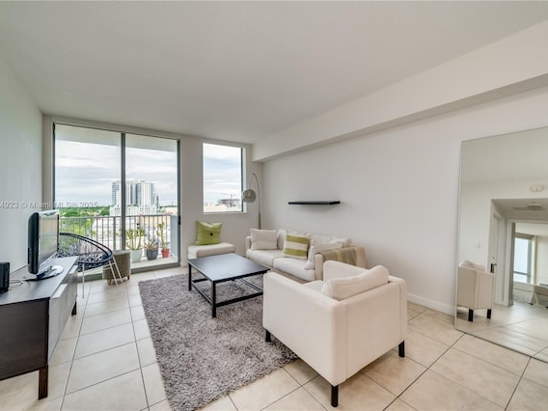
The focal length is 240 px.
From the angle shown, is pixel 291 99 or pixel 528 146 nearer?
pixel 528 146

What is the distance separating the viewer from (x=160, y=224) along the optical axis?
16.9 ft

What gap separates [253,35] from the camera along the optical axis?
6.57 ft

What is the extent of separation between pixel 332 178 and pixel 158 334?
3.27m

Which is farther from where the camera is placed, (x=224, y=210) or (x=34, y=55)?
(x=224, y=210)

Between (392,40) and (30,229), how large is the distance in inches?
132

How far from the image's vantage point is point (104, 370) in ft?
6.28

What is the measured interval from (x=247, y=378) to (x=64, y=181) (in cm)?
434

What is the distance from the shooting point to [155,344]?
2229 mm

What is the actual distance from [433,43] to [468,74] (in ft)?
1.65

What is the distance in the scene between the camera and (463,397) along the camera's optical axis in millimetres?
1544

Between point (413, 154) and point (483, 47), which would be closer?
point (483, 47)

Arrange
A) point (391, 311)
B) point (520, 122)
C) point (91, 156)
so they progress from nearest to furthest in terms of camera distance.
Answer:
point (391, 311)
point (520, 122)
point (91, 156)

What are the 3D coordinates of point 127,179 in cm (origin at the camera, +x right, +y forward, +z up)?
(-271, 458, 48)

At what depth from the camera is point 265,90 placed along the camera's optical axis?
300 centimetres

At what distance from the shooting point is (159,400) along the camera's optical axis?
1.61 m

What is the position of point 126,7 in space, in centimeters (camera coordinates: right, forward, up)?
(-103, 173, 140)

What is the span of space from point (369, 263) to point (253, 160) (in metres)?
3.62

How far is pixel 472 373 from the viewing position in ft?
5.80

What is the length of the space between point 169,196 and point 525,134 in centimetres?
532

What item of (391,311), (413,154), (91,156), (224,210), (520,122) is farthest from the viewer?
(224,210)

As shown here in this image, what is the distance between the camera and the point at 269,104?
3.45 m

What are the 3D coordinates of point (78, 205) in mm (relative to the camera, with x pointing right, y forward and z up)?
(-3323, 4226, 9)
